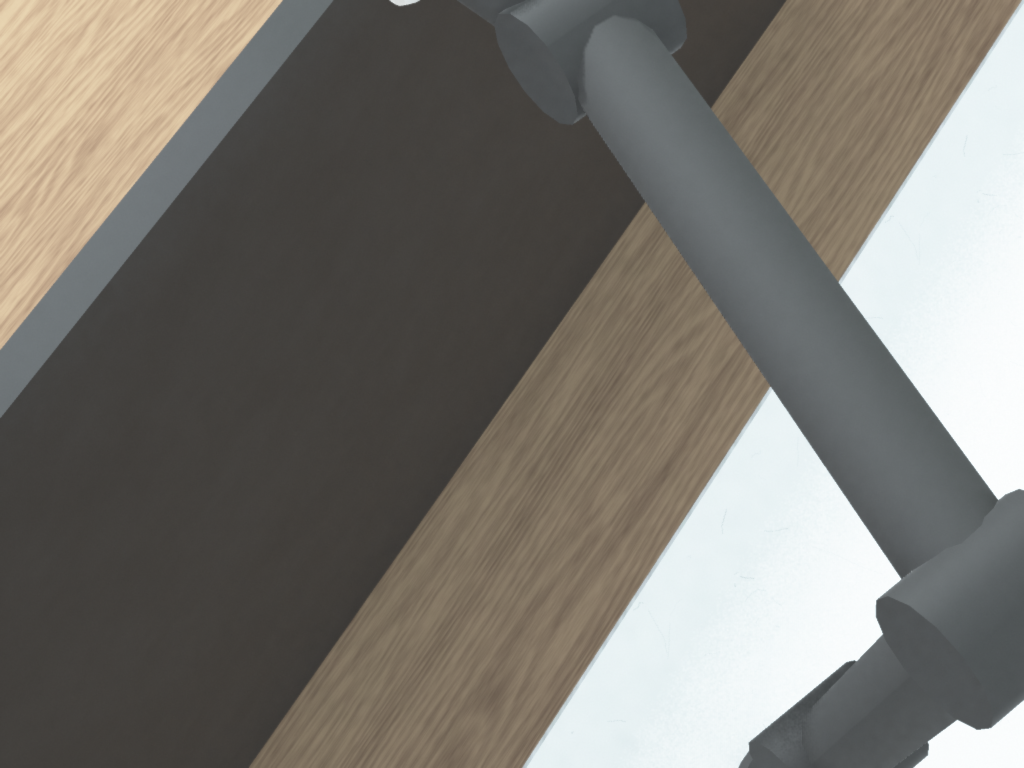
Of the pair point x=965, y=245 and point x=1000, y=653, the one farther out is point x=965, y=245.
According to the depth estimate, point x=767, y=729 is 918 millimetres from the camera.
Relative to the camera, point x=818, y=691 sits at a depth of 918 millimetres.
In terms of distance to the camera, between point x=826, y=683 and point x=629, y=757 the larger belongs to point x=629, y=757.
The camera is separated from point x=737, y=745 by 1061 millimetres.
